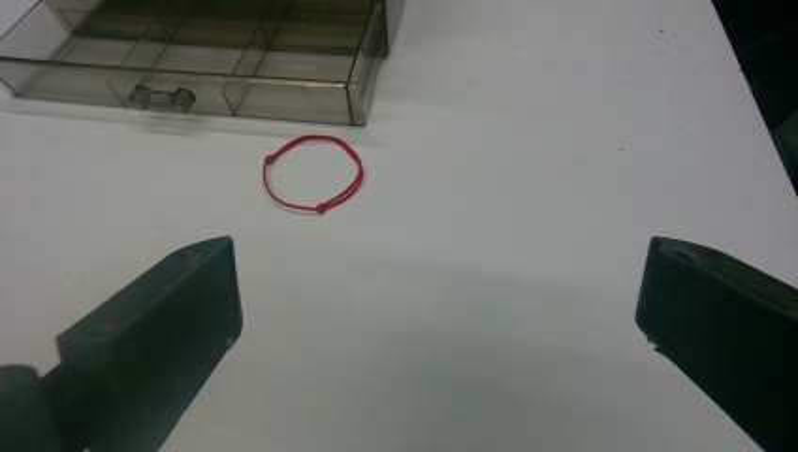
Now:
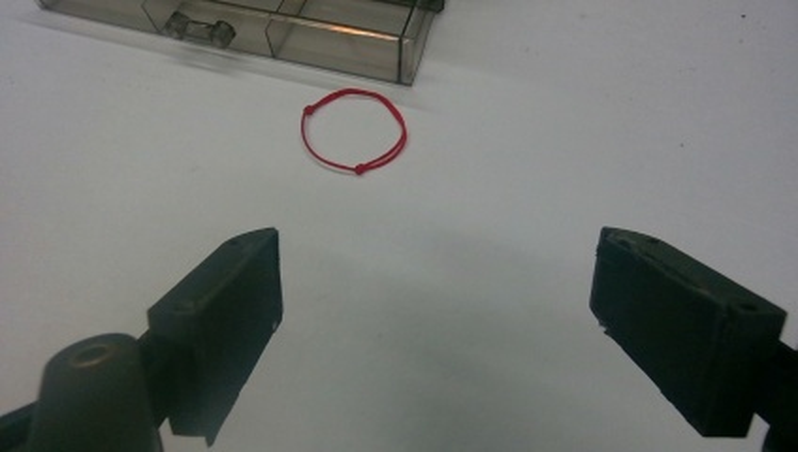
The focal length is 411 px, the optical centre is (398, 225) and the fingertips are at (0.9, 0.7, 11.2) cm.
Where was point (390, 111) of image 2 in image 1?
[347, 152]
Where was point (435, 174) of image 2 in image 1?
[393, 204]
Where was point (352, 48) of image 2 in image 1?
[306, 98]
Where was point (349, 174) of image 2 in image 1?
[310, 214]
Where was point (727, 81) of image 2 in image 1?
[656, 89]
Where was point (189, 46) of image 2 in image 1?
[153, 114]
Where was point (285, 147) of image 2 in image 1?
[248, 196]
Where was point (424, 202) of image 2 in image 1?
[385, 232]
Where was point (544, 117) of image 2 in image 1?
[493, 140]
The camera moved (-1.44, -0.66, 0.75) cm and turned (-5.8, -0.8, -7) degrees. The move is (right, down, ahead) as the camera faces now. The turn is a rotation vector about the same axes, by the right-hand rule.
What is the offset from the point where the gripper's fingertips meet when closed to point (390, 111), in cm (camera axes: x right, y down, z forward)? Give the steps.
Match in image 1: (347, 152)
Lens distortion: small
With the camera's turn undone = (347, 152) rotated by (5.8, 0.8, 7) degrees = (364, 103)
Disparity in x = 364 - 390 = -26 px
Pixels from centre = 364 - 398 = -34 px
Depth = (focal length * move right - pixels from centre * move ahead) / disparity = (411 * (-1.44) - (-34) * 0.75) / (-26) = (-591.84 - (-25.5)) / (-26) = -566.34 / (-26) = 21.8 cm
Right of the camera = (x - centre x) * depth / focal length = (390 - 398) * 21.8 / 411 = -0.4 cm
Down from the camera = (y - centre y) * depth / focal length = (111 - 225) * 21.8 / 411 = -6.0 cm
From the fingertips = (right, down, depth) - fingertips = (-0.4, -6.0, 21.8) - (0.9, 0.7, 11.2) = (-1.3, -6.7, 10.6) cm
Between the fingers? no
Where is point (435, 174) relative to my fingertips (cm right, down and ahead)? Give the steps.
Match in image 1: (393, 204)
Lens distortion: small
With the camera's turn undone = (393, 204) rotated by (5.8, 0.8, 7) degrees = (404, 162)
Disparity in x = 404 - 435 = -31 px
Pixels from centre = 404 - 398 = 6 px
Depth = (focal length * move right - pixels from centre * move ahead) / disparity = (411 * (-1.44) - 6 * 0.75) / (-31) = (-591.84 - 4.5) / (-31) = -596.34 / (-31) = 19.2 cm
Right of the camera = (x - centre x) * depth / focal length = (435 - 398) * 19.2 / 411 = 1.7 cm
Down from the camera = (y - centre y) * depth / focal length = (174 - 225) * 19.2 / 411 = -2.4 cm
From the fingertips = (right, down, depth) - fingertips = (1.7, -2.4, 19.2) - (0.9, 0.7, 11.2) = (0.8, -3.1, 8.0) cm
Between the fingers? no
